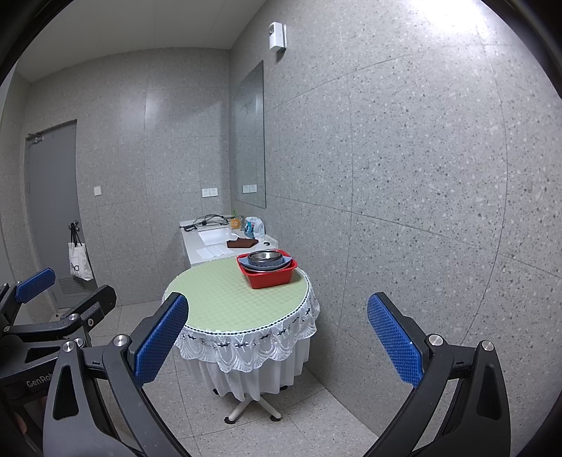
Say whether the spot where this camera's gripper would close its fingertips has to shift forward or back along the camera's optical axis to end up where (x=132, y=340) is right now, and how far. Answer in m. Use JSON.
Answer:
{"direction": "back", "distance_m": 0.061}

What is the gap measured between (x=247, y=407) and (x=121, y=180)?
222.6cm

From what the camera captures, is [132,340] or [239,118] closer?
[132,340]

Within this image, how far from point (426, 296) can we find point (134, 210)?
7.757 ft

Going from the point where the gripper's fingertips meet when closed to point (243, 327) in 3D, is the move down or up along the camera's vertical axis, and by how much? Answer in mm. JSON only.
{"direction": "down", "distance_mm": 262}

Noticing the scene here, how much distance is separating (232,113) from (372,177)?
1797 millimetres

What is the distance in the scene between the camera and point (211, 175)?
7.119 ft

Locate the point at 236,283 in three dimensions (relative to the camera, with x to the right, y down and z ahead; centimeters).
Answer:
(-17.5, 21.8, 88.8)

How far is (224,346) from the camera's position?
59.2cm

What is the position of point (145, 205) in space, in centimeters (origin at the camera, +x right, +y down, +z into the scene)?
(-133.8, -26.6, 189.4)

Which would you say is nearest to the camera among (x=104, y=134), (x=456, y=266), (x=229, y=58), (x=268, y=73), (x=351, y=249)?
(x=456, y=266)

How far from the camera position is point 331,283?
41.69 inches

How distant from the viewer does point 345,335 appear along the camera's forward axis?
100.0 cm

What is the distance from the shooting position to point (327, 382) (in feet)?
3.851

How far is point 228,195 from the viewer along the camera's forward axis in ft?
7.591

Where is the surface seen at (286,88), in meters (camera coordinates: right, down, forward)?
(0.053, -0.854, 1.100)

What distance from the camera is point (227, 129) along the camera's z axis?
2.114m

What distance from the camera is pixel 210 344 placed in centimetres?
60.8

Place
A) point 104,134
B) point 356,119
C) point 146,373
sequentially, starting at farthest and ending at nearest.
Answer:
point 104,134, point 356,119, point 146,373

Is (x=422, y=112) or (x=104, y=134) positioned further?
(x=104, y=134)

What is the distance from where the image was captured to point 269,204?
1.521m

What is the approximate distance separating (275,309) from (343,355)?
2.076 ft

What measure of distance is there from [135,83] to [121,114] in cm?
36.7

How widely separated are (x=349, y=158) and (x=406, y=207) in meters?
0.323

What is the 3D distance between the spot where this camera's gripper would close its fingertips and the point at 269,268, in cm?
71.3

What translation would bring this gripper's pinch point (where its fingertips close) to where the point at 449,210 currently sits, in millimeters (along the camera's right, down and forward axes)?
(508, -100, 364)

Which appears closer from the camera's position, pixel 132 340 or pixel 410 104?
pixel 132 340
